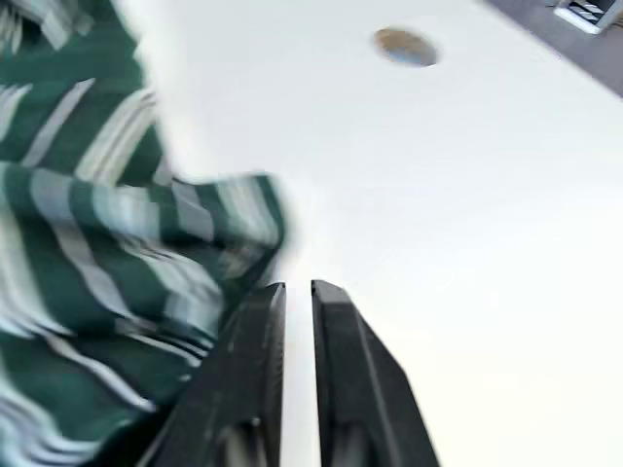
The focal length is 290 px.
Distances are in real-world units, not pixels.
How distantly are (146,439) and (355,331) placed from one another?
82mm

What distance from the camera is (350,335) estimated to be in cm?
6.8

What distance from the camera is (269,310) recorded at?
0.249 ft

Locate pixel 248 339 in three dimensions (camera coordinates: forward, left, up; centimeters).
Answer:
(6.7, 1.4, -2.0)

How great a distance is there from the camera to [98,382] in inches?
4.09

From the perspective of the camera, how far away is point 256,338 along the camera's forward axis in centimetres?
6.8

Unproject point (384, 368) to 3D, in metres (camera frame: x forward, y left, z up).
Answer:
(0.063, -0.016, -0.025)

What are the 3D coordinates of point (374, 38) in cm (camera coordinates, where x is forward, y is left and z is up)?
(25.0, -5.4, 18.0)

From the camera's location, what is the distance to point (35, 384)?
0.333 ft

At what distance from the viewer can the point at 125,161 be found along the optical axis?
0.147m

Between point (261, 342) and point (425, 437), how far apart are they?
1.45 inches

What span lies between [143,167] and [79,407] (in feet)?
0.349

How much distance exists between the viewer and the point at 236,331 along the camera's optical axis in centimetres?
6.9

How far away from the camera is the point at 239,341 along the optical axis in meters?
0.067

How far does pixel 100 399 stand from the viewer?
0.335ft
